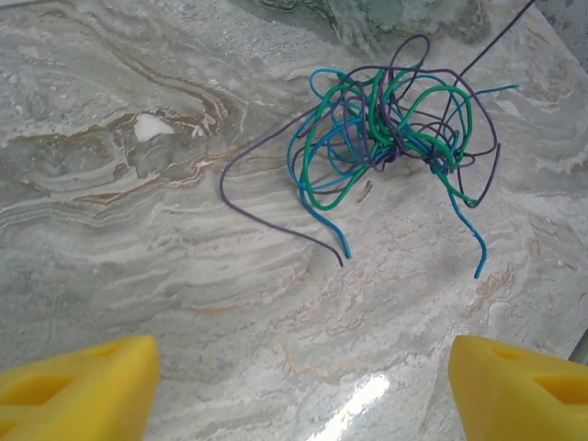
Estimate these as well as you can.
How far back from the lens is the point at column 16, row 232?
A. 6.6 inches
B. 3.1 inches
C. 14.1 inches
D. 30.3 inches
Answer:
A
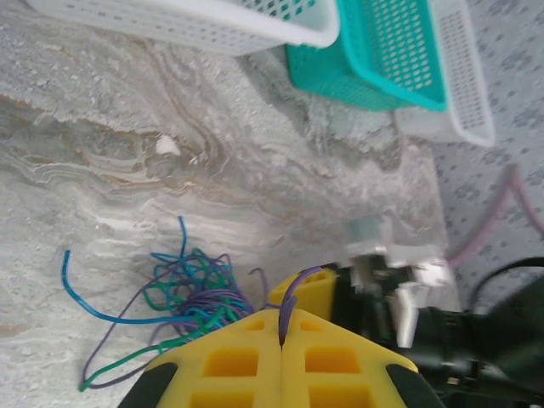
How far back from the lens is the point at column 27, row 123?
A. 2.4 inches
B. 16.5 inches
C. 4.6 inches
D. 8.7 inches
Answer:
D
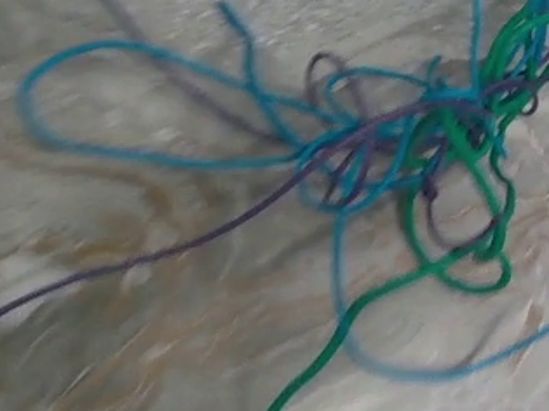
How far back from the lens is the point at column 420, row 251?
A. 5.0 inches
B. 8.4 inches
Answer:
B
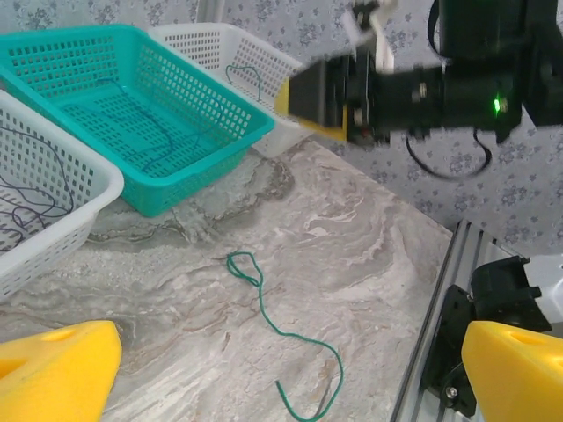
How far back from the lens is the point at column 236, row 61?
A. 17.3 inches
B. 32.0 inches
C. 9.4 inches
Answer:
B
